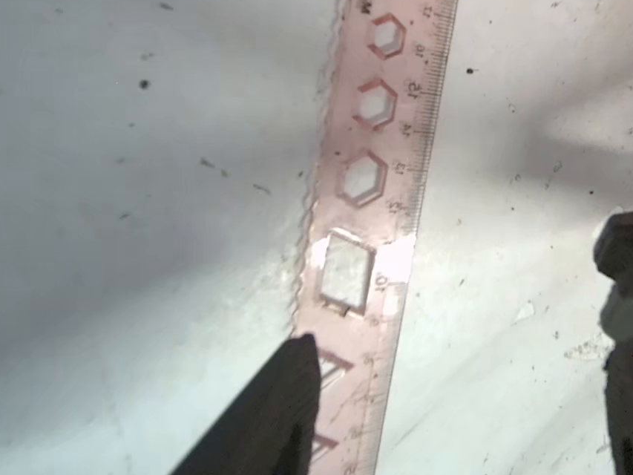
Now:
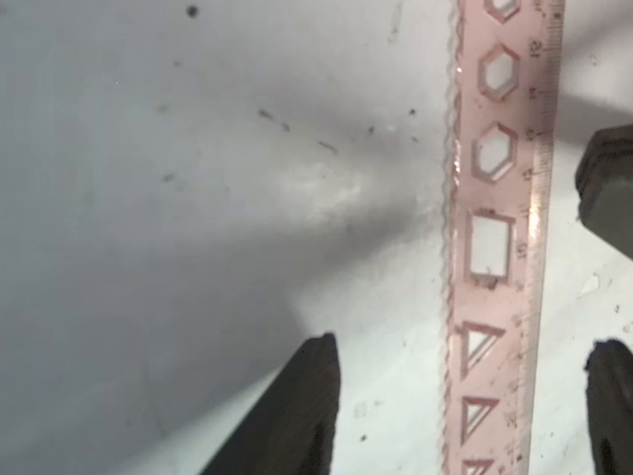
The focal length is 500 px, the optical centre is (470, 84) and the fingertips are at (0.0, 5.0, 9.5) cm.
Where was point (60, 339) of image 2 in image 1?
[35, 347]
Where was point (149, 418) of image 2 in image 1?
[107, 417]
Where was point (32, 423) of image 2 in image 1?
[11, 416]
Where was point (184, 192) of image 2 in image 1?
[138, 228]
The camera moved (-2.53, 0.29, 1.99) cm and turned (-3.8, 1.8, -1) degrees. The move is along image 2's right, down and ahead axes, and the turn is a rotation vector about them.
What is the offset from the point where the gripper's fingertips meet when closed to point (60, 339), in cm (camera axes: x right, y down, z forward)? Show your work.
In image 1: (35, 347)
Lens distortion: small
With the camera's turn undone = (35, 347) rotated by (3.8, -1.8, 1) degrees = (17, 305)
Disparity in x = 17 - 60 = -43 px
Pixels from centre = 17 - 470 = -453 px
Depth = (focal length · move right - pixels from centre · move ahead) / disparity = (500 · (-2.53) - (-453) · 1.99) / (-43) = (-1265 - (-901.47)) / (-43) = -363.53 / (-43) = 8.5 cm
Right of the camera ≈ -7.0 cm
Down from the camera ≈ 4.1 cm
From the fingertips = (right, down, depth) - fingertips = (-7.0, 4.1, 8.5) - (0.0, 5.0, 9.5) = (-7.0, -0.9, -1.0) cm
Between the fingers? no
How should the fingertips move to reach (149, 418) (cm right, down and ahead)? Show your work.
In image 1: (107, 417)
Lens distortion: small
With the camera's turn undone = (107, 417) rotated by (3.8, -1.8, 1) degrees = (92, 372)
Disparity in x = 92 - 149 = -57 px
Pixels from centre = 92 - 470 = -378 px
Depth = (focal length · move right - pixels from centre · move ahead) / disparity = (500 · (-2.53) - (-378) · 1.99) / (-57) = (-1265 - (-752.22)) / (-57) = -512.78 / (-57) = 9.0 cm
Right of the camera ≈ -5.8 cm
Down from the camera ≈ 5.7 cm
From the fingertips = (right, down, depth) - fingertips = (-5.8, 5.7, 9.0) - (0.0, 5.0, 9.5) = (-5.8, 0.7, -0.5) cm
Between the fingers? no
